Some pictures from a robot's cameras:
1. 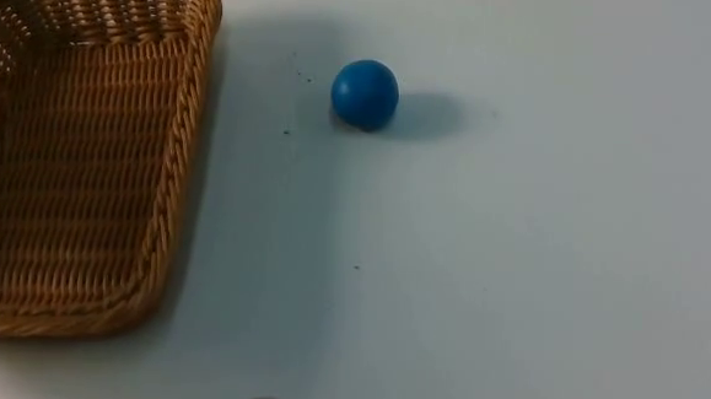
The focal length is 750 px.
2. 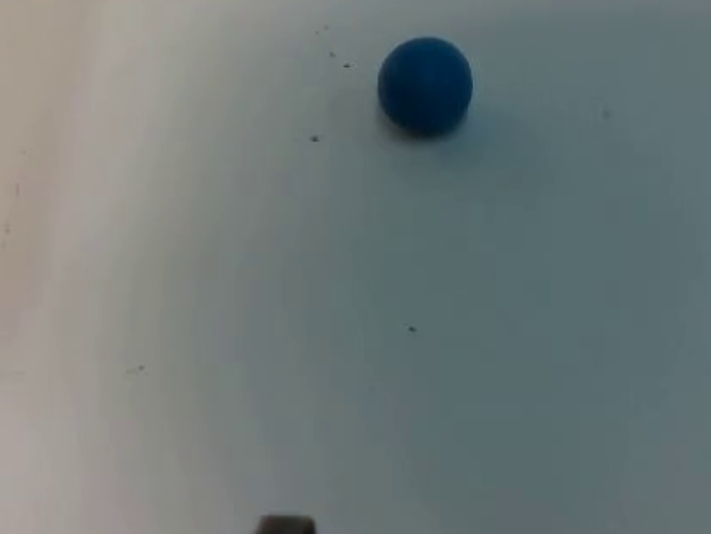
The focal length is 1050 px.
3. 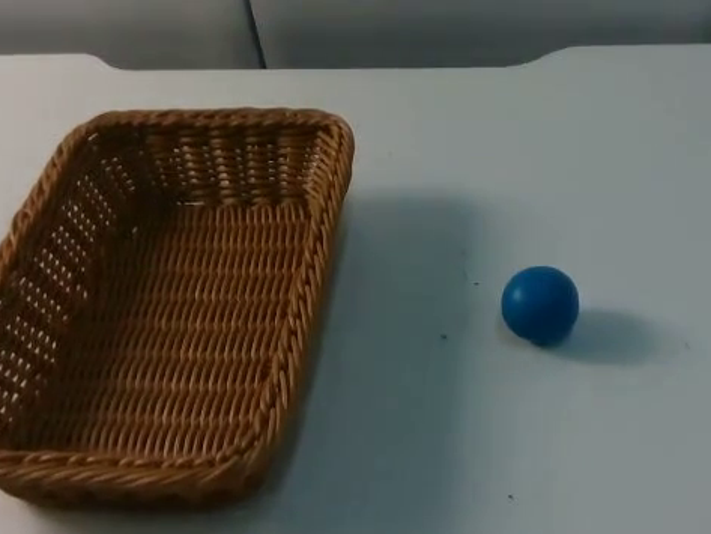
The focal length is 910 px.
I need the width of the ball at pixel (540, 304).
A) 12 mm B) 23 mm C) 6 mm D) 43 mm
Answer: D
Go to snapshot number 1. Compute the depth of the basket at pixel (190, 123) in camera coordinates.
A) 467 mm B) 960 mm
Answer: A
